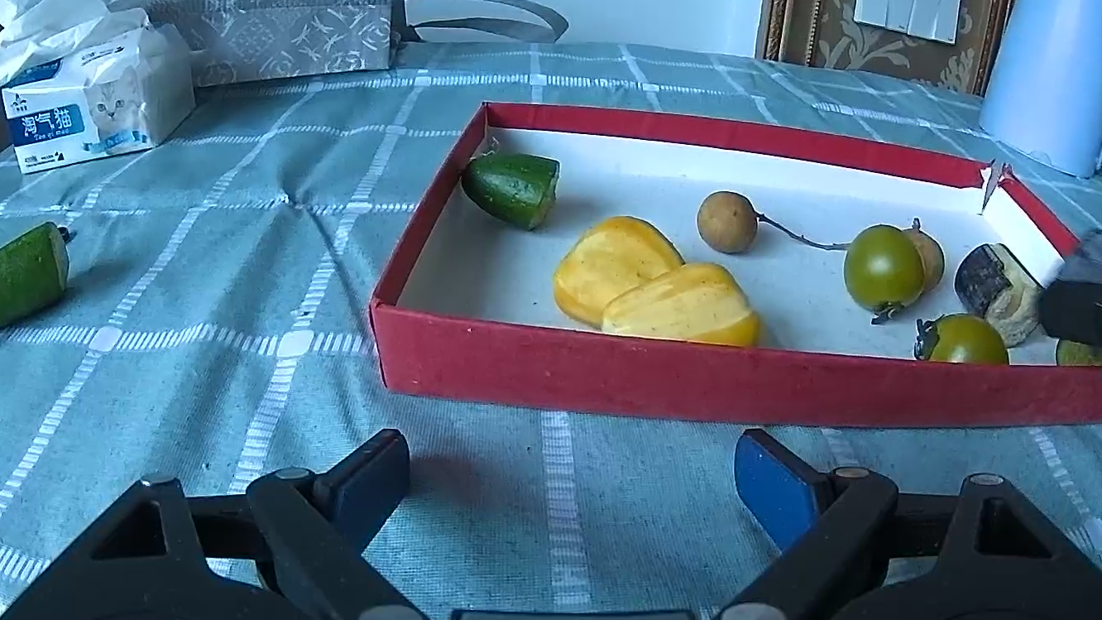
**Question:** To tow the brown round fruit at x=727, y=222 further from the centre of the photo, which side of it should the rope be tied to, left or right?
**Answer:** right

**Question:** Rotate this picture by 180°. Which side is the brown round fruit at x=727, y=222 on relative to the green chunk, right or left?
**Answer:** left

